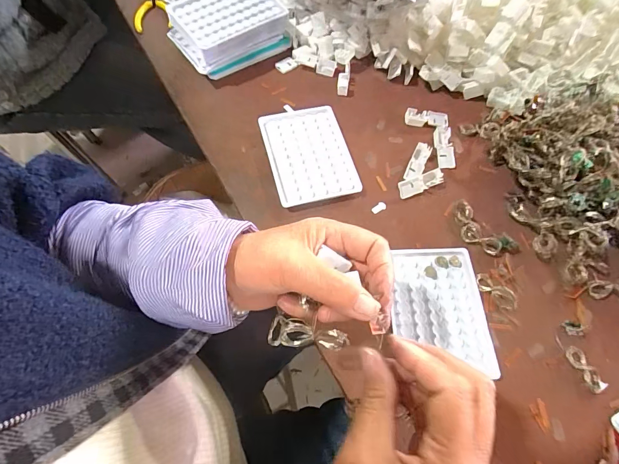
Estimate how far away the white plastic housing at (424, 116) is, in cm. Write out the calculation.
Edge pixels: (404, 116), (448, 123)
Actual size ≈ 5.9 cm
Size in the image = √((448 − 404)² + (123 − 116)²) = 45 px
Focal length ≈ 350 px
Distance = focal length × actual size / size in the image = 350 × 5.9 / 45 = 45.9 cm
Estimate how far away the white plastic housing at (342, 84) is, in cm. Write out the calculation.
Edge pixels: (344, 72), (341, 96)
Actual size ≈ 3.1 cm
Size in the image = √((344 − 341)² + (96 − 72)²) = 24 px
Distance = focal length × actual size / size in the image = 350 × 3.1 / 24 = 45.2 cm
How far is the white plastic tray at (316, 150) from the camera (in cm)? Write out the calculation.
Edge pixels: (299, 109), (324, 200)
Actual size ≈ 11.4 cm
Size in the image = √((324 − 299)² + (200 − 109)²) = 94 px
Distance = focal length × actual size / size in the image = 350 × 11.4 / 94 = 42.4 cm
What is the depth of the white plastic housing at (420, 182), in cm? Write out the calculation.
Edge pixels: (399, 191), (443, 175)
Actual size ≈ 5.6 cm
Size in the image = √((443 − 399)² + (191 − 175)²) = 47 px
Distance = focal length × actual size / size in the image = 350 × 5.6 / 47 = 41.7 cm
